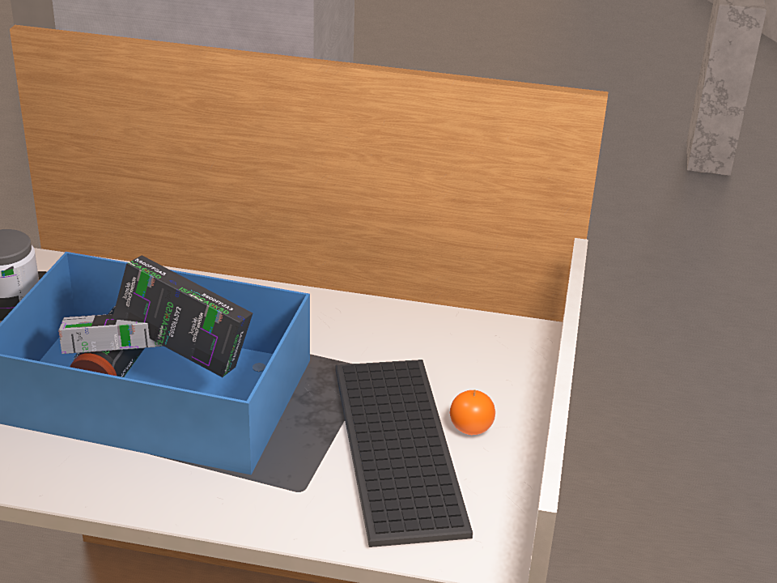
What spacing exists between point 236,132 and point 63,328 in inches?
20.50

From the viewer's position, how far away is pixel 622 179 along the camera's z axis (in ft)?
13.620

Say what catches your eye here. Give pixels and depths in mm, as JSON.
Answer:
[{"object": "keyboard", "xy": [401, 455], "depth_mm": 1606}]

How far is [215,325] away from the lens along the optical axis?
1.621 meters

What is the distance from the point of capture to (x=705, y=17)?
547.8cm

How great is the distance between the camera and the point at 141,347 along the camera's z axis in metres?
1.673

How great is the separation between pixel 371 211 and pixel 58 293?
1.796 feet

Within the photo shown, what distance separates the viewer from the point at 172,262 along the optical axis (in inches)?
86.44

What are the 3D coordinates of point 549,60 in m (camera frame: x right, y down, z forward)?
(0.667, -0.954, 4.998)

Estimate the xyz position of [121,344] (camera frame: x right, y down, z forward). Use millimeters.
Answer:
(-368, 73, 1668)

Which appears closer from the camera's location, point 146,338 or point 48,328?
point 146,338

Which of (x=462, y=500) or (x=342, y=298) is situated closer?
(x=462, y=500)

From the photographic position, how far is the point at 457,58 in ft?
16.329

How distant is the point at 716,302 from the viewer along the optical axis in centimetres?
353.6

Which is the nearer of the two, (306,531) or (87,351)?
(306,531)

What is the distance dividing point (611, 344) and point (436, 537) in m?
1.937

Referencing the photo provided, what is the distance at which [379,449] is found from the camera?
161.5 cm

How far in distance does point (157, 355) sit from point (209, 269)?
16.44 inches
